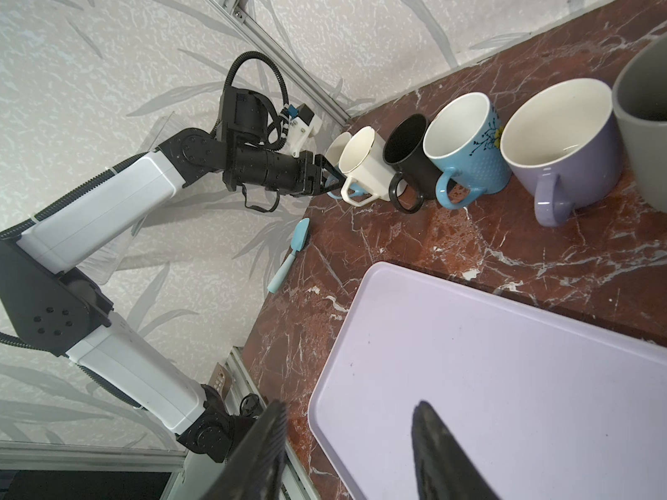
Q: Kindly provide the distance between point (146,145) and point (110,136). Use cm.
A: 8.0 centimetres
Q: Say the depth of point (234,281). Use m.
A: 0.801 metres
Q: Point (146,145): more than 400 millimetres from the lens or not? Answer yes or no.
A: Yes
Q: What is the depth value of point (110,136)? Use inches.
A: 24.9 inches
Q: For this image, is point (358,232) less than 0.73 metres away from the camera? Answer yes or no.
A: Yes
